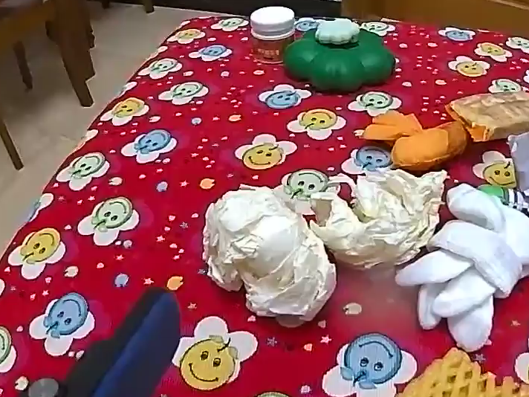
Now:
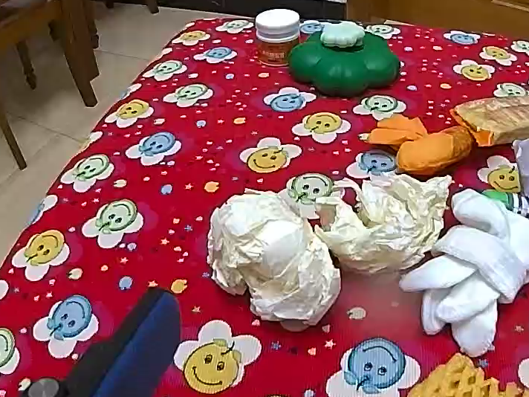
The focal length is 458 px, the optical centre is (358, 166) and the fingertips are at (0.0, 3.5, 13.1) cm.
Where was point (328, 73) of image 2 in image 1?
[323, 70]
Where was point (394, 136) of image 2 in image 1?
[389, 132]
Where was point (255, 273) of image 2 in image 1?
[250, 268]
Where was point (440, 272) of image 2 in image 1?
[435, 267]
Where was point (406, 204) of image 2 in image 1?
[401, 200]
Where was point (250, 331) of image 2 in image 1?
[246, 327]
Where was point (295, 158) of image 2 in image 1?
[290, 155]
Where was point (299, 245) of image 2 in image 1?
[294, 240]
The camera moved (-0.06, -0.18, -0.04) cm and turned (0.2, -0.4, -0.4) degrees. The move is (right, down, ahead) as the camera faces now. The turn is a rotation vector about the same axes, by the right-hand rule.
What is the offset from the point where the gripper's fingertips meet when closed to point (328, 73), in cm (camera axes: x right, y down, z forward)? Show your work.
Same point in image 1: (323, 70)
Lens distortion: small
Without the rotation = (323, 70) rotated by (-0.2, 0.4, 0.4) degrees = (327, 71)
Disparity in y = 71 - 73 = -2 px, too small to triangulate
Depth by eye ≈ 36.3 cm
Right of the camera = (x - centre x) · depth / focal length = (328 - 358) · 36.3 / 458 = -2.4 cm
Down from the camera = (y - centre y) · depth / focal length = (73 - 166) · 36.3 / 458 = -7.4 cm
Offset = (right, down, depth) - fingertips = (-2.4, -7.4, 36.3) - (0.0, 3.5, 13.1) = (-2.4, -10.9, 23.2) cm
If I closed now, would that point be between the fingertips? no
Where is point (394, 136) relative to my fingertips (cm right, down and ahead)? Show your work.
Same point in image 1: (389, 132)
Lens distortion: small
Without the rotation = (389, 132) rotated by (-0.2, 0.4, 0.4) degrees = (392, 134)
Disparity in x = 392 - 394 = -2 px, too small to triangulate
Depth by eye ≈ 30.4 cm
Right of the camera = (x - centre x) · depth / focal length = (394 - 358) · 30.4 / 458 = 2.4 cm
Down from the camera = (y - centre y) · depth / focal length = (136 - 166) · 30.4 / 458 = -2.0 cm
Offset = (right, down, depth) - fingertips = (2.4, -2.0, 30.4) - (0.0, 3.5, 13.1) = (2.4, -5.5, 17.3) cm
If I closed now, would that point be between the fingertips? no
